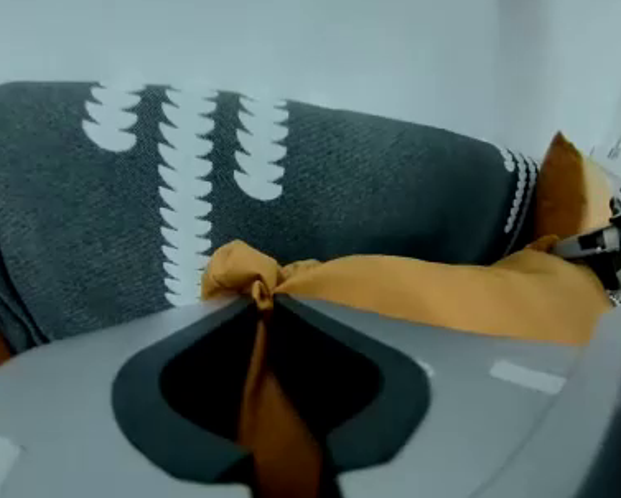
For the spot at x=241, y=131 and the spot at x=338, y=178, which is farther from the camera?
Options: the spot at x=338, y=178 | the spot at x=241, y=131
the spot at x=338, y=178
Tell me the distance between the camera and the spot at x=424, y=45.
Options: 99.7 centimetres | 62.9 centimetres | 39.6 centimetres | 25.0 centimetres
25.0 centimetres
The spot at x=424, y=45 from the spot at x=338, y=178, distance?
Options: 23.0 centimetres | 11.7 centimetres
23.0 centimetres
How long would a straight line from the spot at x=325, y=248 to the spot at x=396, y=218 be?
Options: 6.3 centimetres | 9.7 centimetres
9.7 centimetres
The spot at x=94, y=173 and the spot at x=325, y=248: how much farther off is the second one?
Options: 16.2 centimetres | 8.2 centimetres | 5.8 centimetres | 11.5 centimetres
11.5 centimetres
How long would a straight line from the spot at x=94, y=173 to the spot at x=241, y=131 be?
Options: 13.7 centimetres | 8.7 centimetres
13.7 centimetres
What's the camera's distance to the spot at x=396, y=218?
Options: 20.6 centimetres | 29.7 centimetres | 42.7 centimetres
29.7 centimetres
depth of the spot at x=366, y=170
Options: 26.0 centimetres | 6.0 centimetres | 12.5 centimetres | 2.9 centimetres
26.0 centimetres
